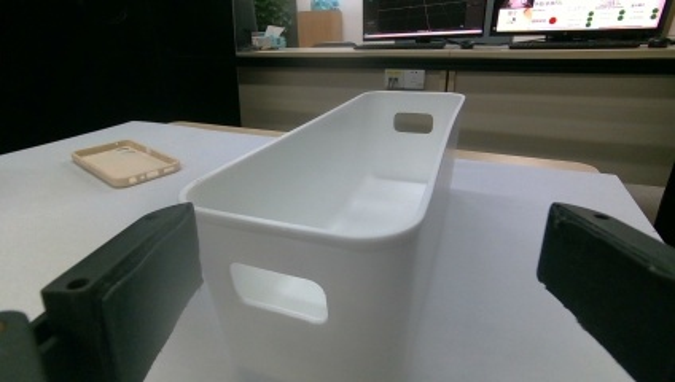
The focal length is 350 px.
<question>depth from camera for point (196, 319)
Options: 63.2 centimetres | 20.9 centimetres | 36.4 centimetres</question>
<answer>20.9 centimetres</answer>
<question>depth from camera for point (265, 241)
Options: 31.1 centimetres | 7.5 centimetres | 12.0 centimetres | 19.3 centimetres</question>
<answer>12.0 centimetres</answer>
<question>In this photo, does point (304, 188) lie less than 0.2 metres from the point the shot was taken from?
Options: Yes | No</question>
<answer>No</answer>
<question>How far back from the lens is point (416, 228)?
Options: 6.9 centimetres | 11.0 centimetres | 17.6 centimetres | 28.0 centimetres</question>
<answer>11.0 centimetres</answer>
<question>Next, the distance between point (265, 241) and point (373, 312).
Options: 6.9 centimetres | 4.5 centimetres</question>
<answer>4.5 centimetres</answer>
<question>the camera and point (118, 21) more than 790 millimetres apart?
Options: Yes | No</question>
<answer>Yes</answer>
